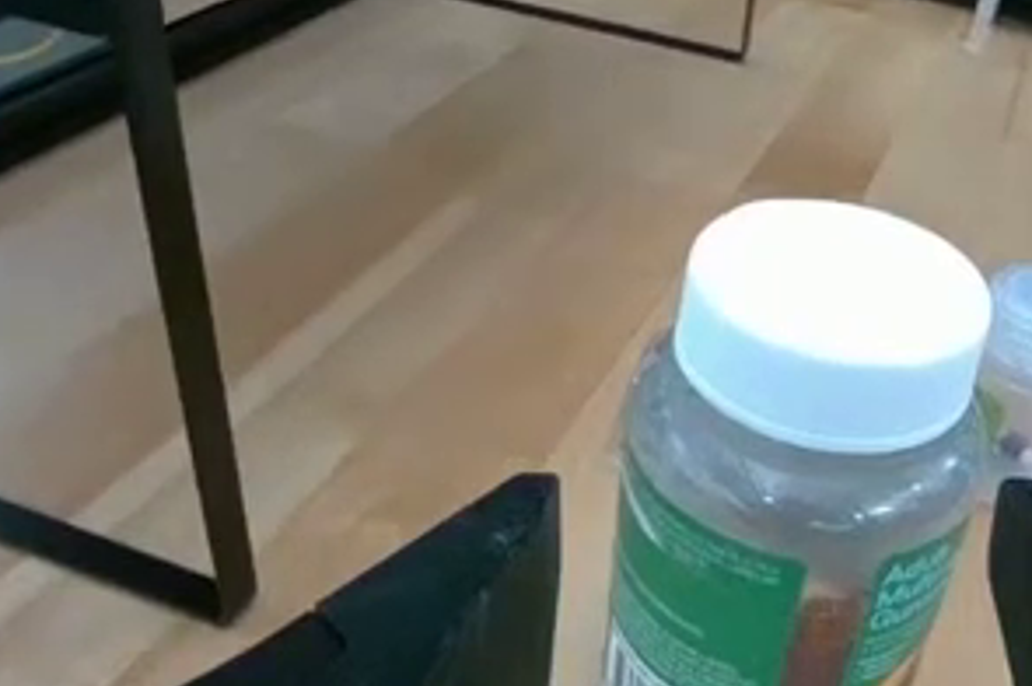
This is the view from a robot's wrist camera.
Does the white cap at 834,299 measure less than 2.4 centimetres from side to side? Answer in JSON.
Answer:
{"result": false}
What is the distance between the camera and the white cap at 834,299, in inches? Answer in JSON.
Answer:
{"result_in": 7.0}
